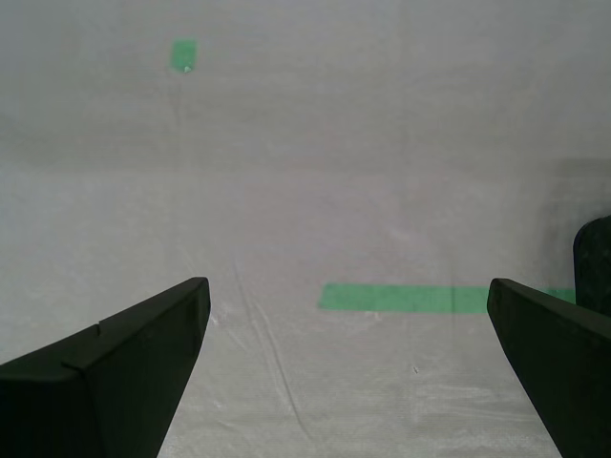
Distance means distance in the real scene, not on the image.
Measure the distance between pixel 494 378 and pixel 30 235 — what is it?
0.36 meters

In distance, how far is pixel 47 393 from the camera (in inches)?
1.99

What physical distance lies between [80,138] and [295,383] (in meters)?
0.25

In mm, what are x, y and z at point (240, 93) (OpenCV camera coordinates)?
(-57, -108, 290)

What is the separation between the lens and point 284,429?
0.855 feet

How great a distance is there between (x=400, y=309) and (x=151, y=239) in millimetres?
191

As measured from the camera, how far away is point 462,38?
288 mm

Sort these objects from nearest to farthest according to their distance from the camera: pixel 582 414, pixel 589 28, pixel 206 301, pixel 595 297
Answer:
pixel 582 414 → pixel 206 301 → pixel 595 297 → pixel 589 28

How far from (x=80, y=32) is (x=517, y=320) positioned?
0.37 m

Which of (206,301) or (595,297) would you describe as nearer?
(206,301)

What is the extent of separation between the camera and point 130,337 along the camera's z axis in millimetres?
69

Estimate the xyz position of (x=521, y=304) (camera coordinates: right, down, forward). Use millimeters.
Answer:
(51, 18, 90)

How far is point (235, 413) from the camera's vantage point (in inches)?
10.37

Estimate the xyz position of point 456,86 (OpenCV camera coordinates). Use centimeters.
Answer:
(11.0, -11.2, 28.4)

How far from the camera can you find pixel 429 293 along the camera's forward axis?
0.27 m

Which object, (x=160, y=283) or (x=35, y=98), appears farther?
(x=35, y=98)

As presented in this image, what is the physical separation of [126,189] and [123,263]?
2.23 inches

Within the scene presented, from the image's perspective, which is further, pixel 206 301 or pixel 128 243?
pixel 128 243

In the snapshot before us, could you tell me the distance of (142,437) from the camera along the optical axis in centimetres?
7.4

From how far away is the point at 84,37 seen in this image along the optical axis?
29.9cm

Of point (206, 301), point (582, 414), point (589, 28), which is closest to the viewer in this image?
point (582, 414)

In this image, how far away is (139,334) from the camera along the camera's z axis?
7.1 centimetres

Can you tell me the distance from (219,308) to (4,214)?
18.3cm
